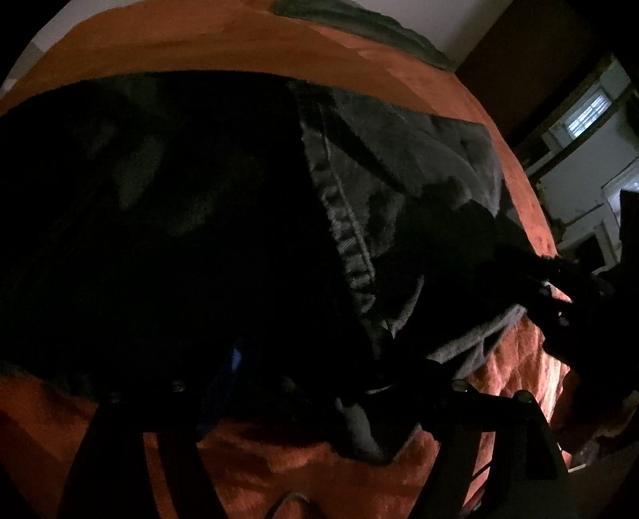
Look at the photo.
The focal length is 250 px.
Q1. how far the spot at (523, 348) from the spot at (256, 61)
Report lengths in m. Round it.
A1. 0.47 metres

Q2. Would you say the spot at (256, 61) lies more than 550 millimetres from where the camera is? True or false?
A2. False

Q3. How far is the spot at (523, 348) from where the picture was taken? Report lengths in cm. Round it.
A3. 19 centimetres

